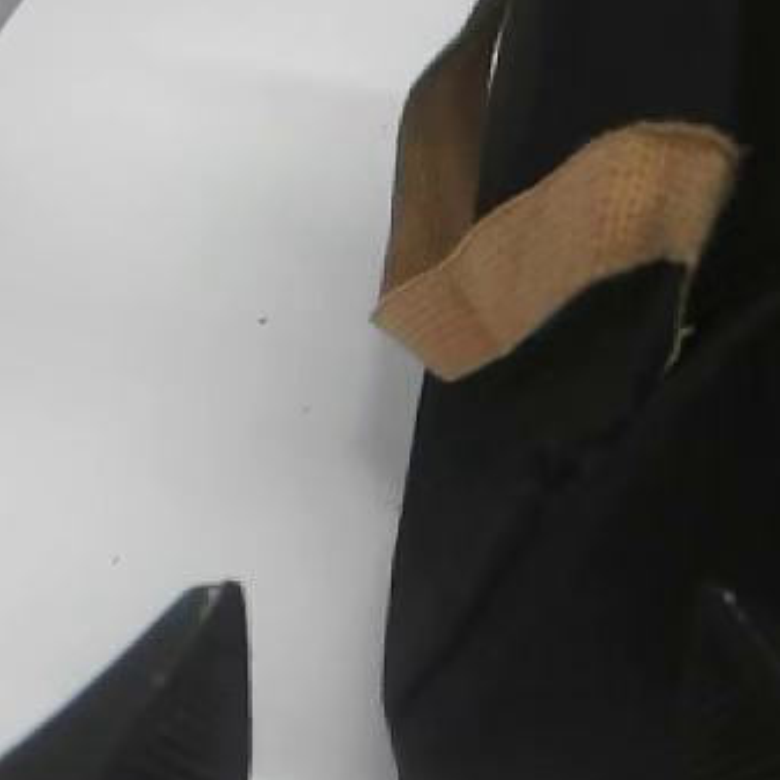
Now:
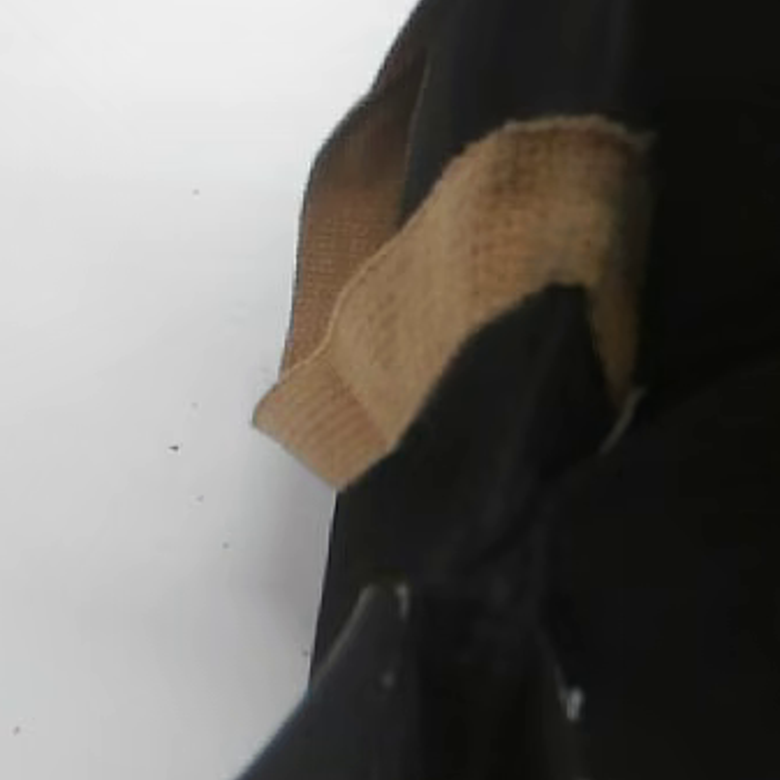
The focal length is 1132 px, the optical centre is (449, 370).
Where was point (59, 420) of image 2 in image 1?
[156, 281]
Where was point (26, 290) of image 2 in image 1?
[128, 163]
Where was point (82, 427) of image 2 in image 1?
[177, 288]
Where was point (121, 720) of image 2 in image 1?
[209, 542]
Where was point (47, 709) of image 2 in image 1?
[144, 528]
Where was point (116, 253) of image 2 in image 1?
[211, 134]
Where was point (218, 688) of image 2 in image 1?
[296, 521]
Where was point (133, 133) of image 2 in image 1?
[228, 23]
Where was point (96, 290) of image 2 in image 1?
[191, 167]
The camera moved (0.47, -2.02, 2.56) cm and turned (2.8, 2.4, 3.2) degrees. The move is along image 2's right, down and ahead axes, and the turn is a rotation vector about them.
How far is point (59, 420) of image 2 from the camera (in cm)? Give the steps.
Match in image 1: (156, 281)
Lens distortion: small
Without the rotation = (156, 281) rotated by (-2.8, -2.4, -3.2) degrees = (103, 354)
Disparity in y = 354 - 420 = -66 px
Pixels from centre = 354 - 370 = -16 px
Depth = (focal length * move down - pixels from centre * move ahead) / disparity = (1132 * (-2.02) - (-16) * 2.56) / (-66) = (-2286.64 - (-40.96)) / (-66) = -2245.68 / (-66) = 34.0 cm
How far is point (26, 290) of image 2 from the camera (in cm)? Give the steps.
Match in image 1: (128, 163)
Lens distortion: small
Without the rotation = (128, 163) rotated by (-2.8, -2.4, -3.2) degrees = (69, 237)
Disparity in y = 237 - 290 = -53 px
Pixels from centre = 237 - 370 = -133 px
Depth = (focal length * move down - pixels from centre * move ahead) / disparity = (1132 * (-2.02) - (-133) * 2.56) / (-53) = (-2286.64 - (-340.48)) / (-53) = -1946.16 / (-53) = 36.7 cm
